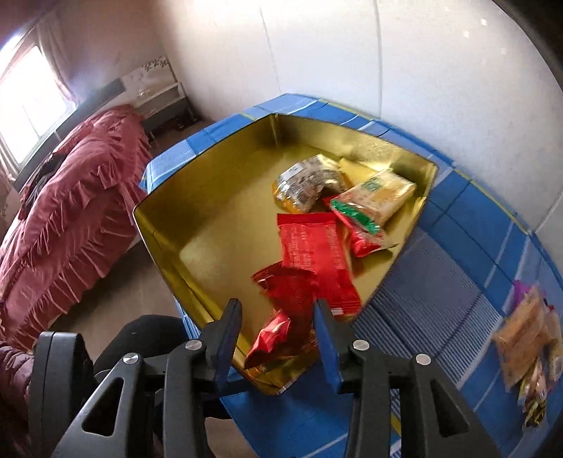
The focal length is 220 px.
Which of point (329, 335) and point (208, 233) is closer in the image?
point (329, 335)

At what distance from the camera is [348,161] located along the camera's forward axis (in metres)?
0.282

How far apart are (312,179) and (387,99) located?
0.968 feet

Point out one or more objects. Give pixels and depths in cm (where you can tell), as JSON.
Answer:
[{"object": "white wall", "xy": [352, 53]}, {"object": "red cover", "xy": [70, 197]}, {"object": "gold-lined tin box", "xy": [197, 226], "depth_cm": 27.0}]

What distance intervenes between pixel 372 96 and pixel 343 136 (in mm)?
211

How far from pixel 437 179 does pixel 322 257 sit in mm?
227

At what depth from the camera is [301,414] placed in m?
0.131

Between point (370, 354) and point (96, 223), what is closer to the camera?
point (370, 354)

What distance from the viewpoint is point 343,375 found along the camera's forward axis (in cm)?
6.6

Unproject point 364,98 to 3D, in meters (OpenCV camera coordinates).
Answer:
(0.190, -0.320, 0.364)

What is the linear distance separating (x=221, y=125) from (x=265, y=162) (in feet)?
0.798

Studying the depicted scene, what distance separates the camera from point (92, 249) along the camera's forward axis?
22.52 inches

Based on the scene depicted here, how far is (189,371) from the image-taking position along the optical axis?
61 millimetres

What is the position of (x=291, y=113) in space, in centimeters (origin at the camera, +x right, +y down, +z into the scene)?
(3.1, -29.7, 42.0)

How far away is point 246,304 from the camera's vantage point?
198 mm

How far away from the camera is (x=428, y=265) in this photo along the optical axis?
7.00 inches

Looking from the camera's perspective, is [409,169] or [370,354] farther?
[409,169]

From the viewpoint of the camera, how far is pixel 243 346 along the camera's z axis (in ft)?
0.568
